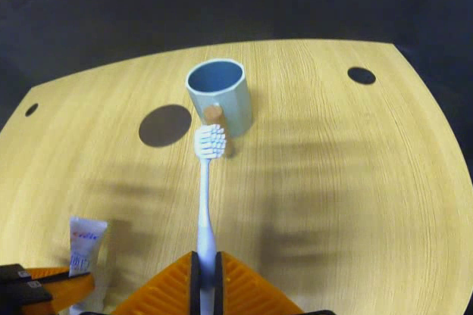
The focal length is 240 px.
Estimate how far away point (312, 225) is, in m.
0.28
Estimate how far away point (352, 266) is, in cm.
23.2
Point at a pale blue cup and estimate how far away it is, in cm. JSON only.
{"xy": [216, 82], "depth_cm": 35.0}
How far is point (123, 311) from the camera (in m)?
0.08
